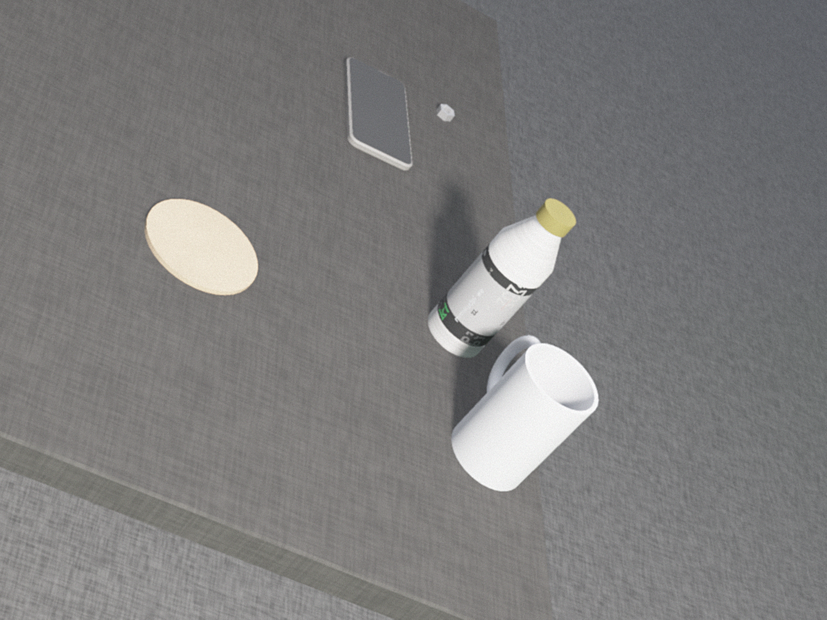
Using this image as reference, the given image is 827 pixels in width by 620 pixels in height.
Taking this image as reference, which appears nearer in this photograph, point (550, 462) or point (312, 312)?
point (312, 312)

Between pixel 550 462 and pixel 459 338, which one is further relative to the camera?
pixel 550 462

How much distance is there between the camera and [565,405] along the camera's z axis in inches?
43.84

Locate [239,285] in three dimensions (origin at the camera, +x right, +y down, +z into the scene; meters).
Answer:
(-0.134, -0.019, 1.093)

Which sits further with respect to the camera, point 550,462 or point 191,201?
point 550,462

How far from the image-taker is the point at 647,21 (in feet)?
13.10

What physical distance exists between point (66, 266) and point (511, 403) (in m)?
0.34

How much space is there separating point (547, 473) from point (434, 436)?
4.052ft

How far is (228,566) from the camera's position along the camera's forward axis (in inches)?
71.06

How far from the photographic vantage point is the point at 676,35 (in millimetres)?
4050

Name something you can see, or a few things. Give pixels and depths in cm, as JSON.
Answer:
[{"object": "bottle", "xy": [500, 280], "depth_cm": 115.1}, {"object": "mug", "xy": [523, 413], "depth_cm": 106.3}]

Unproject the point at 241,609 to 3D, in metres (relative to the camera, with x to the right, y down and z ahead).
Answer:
(-0.214, 0.373, 1.771)

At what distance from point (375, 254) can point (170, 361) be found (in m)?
0.28

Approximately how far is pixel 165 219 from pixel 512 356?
294 millimetres

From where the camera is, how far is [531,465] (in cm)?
109.7

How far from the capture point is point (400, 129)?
1.39 meters

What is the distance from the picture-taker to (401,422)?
43.29 inches

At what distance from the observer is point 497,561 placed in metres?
1.05
